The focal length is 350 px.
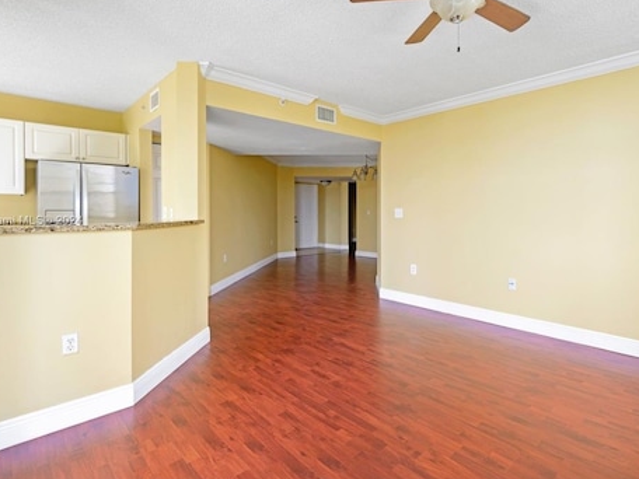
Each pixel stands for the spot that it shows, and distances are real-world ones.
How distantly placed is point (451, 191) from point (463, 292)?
1.19 m

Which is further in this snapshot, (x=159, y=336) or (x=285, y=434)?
(x=159, y=336)

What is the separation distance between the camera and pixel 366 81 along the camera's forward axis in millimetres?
3380

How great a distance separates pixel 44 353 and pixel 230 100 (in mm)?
2384

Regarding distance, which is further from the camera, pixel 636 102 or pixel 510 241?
pixel 510 241

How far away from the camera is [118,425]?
2189 millimetres

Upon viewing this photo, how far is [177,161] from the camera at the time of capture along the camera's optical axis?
316 cm

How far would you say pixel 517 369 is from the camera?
2.65m

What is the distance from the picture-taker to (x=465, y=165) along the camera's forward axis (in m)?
3.89

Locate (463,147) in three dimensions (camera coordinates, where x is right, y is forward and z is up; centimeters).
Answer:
(168, 390, 107)

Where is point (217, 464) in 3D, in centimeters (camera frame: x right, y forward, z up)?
(-47, 181, -107)

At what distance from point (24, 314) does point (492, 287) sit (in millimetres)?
3827

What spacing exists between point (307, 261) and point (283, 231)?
1092 mm

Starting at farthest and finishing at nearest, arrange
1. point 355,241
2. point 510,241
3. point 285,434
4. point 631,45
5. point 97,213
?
point 355,241 > point 97,213 > point 510,241 > point 631,45 > point 285,434

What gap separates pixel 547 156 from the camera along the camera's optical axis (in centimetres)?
321

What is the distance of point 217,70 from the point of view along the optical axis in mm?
3158

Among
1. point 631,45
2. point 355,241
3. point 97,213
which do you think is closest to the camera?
point 631,45

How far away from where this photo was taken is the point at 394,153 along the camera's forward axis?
471 centimetres

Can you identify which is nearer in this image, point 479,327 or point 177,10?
point 177,10

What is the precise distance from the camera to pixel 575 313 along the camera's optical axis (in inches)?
122

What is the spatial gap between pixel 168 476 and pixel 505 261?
11.0 feet

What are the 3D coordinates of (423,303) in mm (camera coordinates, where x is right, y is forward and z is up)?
(1351, 4432, -800)

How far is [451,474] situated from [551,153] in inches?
116
